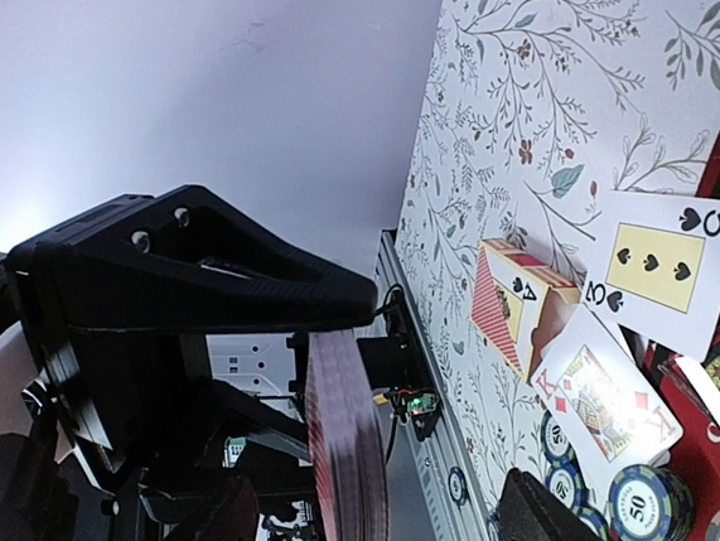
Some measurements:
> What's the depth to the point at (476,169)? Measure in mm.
Roughly 351 mm
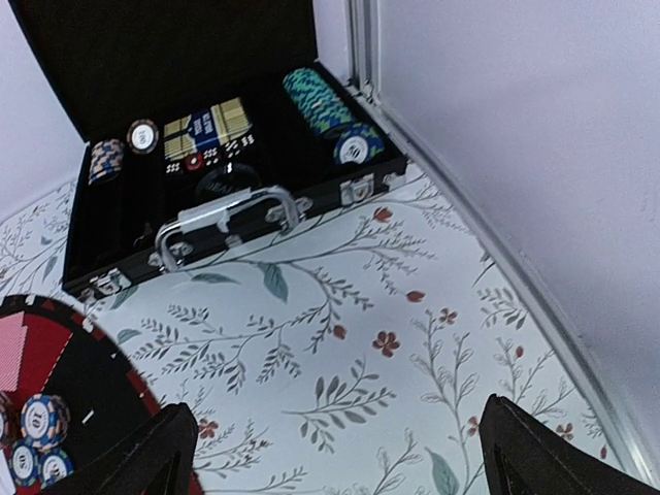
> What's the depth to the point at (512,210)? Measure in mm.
Roughly 285 mm
